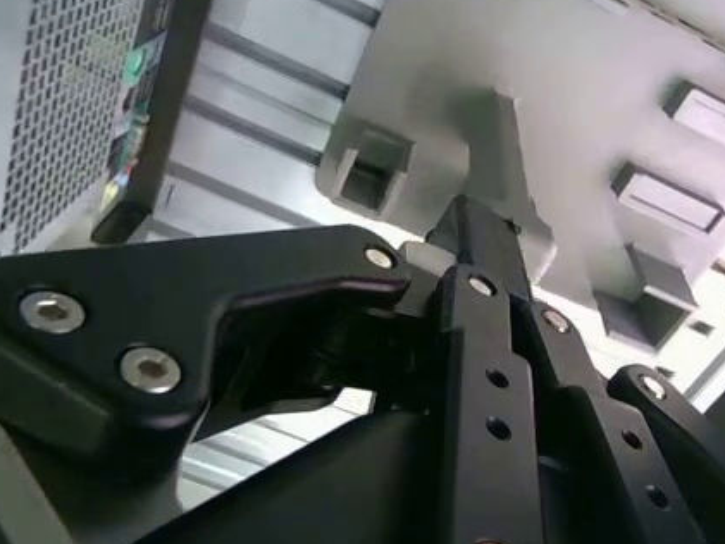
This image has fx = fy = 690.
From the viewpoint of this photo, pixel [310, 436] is 0.478 m away.
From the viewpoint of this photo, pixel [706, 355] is 0.401 m away.
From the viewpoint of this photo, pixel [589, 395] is 0.101 m away.
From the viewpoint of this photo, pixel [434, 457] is 0.081 m away.
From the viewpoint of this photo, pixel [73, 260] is 0.086 m away.
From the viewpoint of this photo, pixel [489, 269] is 0.136 m away.
